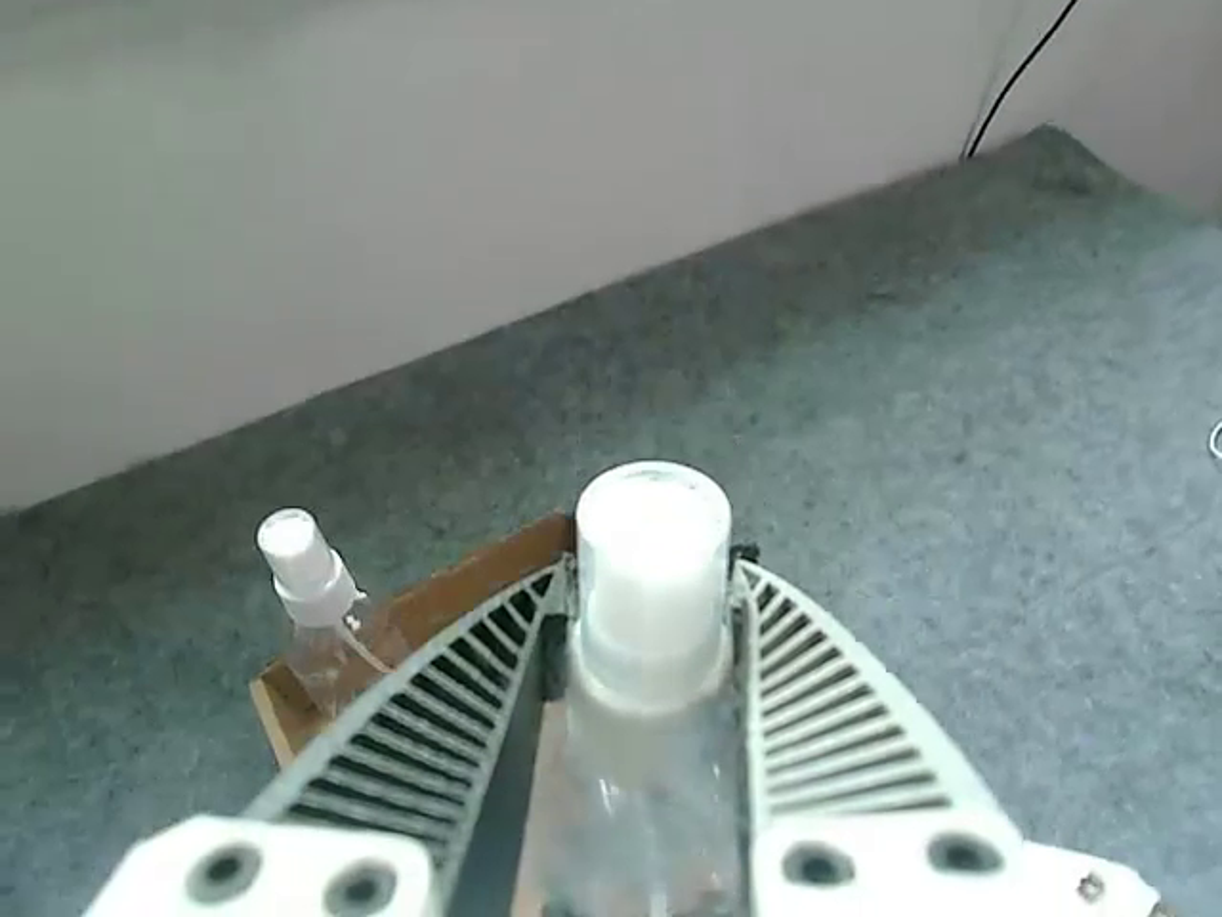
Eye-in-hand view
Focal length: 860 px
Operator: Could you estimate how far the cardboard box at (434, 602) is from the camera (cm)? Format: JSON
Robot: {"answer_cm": 37.4}
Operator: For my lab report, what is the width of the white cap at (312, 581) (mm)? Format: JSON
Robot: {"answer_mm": 22}
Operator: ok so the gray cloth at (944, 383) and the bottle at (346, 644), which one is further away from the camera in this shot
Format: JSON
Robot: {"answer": "gray cloth"}
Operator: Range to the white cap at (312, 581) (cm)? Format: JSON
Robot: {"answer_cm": 27.2}
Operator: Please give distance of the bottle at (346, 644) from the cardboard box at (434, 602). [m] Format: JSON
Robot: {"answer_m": 0.078}
